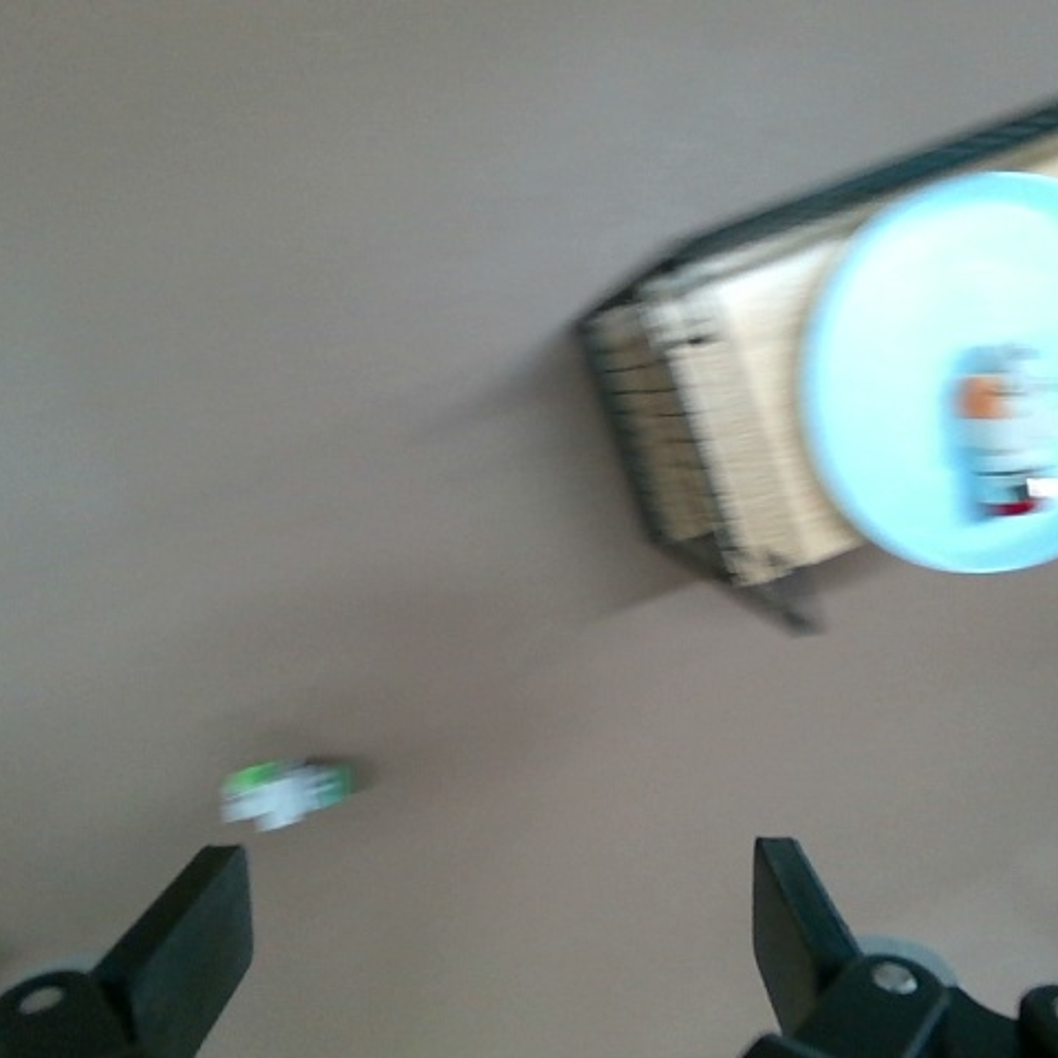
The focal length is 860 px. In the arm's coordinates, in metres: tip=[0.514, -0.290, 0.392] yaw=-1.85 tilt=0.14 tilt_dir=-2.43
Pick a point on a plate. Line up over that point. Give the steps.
Plate: at (986, 263)
Spot straight below the gripper: (470, 535)
Gap right in the picture: about 0.247 m
Gap up in the picture: about 0.147 m
Picture right, in the arm's axes = (cos(yaw), sin(yaw)) = (cos(-1.85), sin(-1.85)) = (-0.276, -0.961)
Picture up, in the arm's axes = (-sin(yaw), cos(yaw)) = (0.961, -0.276)
Move = gap right * picture right + gap up * picture up = 0.247 * (-0.276, -0.961) + 0.147 * (0.961, -0.276) = (0.073, -0.278) m
Target = tip + move = (0.514, -0.290) + (0.073, -0.278) = (0.587, -0.568) m
Distance to move = sqrt(0.073^2 + (-0.278)^2) = 0.287 m
Lined up before the move (within 0.02 m)? 0.287 >= 0.02, so no
